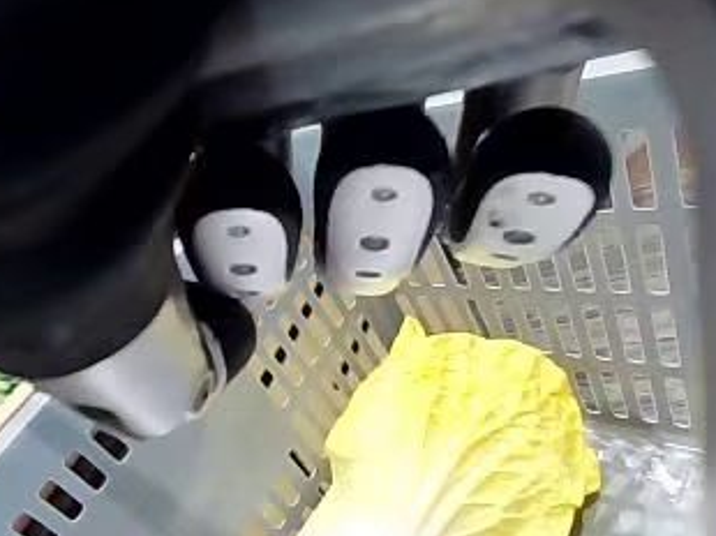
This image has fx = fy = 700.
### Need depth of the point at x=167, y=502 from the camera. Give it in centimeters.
25.4

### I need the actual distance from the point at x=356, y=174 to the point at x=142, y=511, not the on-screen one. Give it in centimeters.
20.0

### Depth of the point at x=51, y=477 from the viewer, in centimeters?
21.2

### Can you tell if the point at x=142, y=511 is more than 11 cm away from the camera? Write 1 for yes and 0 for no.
1

